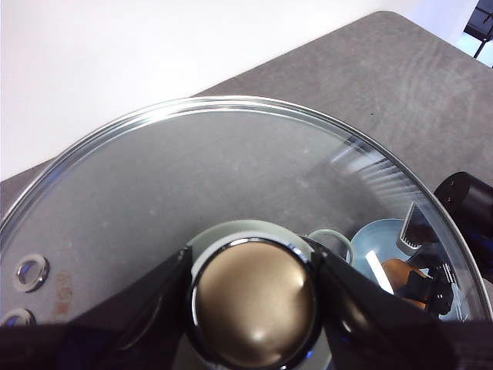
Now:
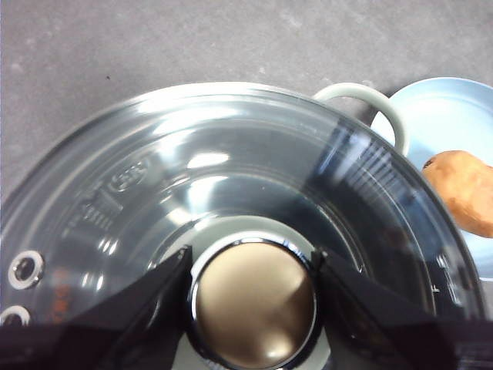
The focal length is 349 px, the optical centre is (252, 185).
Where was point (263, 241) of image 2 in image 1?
moved
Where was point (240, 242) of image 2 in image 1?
moved
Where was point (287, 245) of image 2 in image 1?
moved
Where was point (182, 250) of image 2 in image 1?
on the gripper
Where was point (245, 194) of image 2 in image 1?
hidden
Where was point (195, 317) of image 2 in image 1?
moved
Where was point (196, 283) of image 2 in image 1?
moved
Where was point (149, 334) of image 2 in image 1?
on the gripper
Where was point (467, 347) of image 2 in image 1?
on the gripper
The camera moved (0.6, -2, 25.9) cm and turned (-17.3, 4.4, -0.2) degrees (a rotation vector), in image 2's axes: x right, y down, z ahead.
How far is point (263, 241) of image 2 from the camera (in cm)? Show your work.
In image 1: it moved, so can't triangulate
Estimated depth ≈ 11.0 cm
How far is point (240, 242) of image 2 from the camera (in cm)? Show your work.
In image 1: it moved, so can't triangulate
Estimated depth ≈ 10.9 cm
